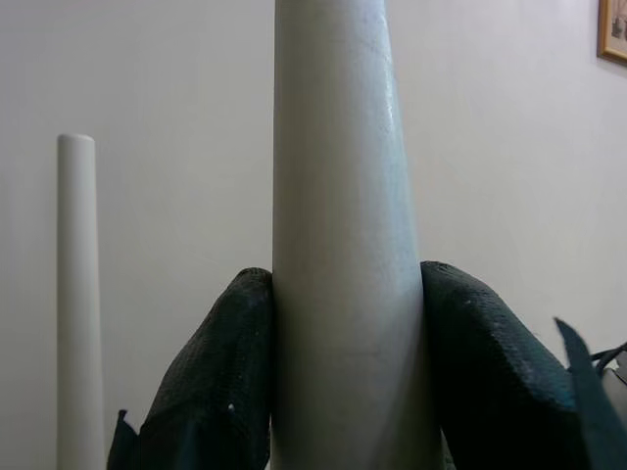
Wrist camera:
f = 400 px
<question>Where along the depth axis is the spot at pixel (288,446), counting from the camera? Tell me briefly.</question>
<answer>The depth is 77mm.</answer>
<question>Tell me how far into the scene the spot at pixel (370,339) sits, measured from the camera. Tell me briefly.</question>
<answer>It's 75mm away.</answer>
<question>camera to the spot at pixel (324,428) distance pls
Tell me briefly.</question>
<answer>Around 73mm.</answer>
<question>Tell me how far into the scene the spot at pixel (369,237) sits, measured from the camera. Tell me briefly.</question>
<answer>81mm.</answer>
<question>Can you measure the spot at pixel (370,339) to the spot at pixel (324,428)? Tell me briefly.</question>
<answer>It's about 18mm.</answer>
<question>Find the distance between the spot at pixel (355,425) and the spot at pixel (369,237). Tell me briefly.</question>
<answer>approx 35mm</answer>
